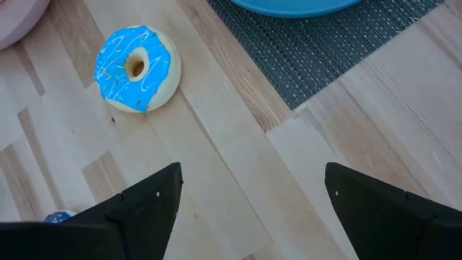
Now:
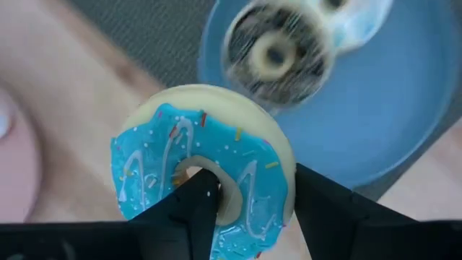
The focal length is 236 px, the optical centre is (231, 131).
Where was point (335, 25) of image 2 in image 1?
out of view
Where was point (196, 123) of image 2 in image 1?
out of view
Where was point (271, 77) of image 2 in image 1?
out of view
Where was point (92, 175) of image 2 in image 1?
[89, 12]
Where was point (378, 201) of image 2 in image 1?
[344, 73]
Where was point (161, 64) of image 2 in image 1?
out of view
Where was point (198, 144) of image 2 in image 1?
out of view
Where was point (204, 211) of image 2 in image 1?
on the gripper
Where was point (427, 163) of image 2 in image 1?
[408, 41]
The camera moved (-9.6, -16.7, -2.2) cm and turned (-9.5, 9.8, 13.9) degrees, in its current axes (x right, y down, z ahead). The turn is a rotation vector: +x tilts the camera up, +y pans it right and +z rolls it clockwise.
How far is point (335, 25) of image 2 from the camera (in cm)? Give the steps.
Match in image 1: out of view, so can't triangulate
Estimated depth ~ 17.5 cm
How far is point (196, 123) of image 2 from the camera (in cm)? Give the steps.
Match in image 1: out of view, so can't triangulate
Estimated depth ~ 8.6 cm
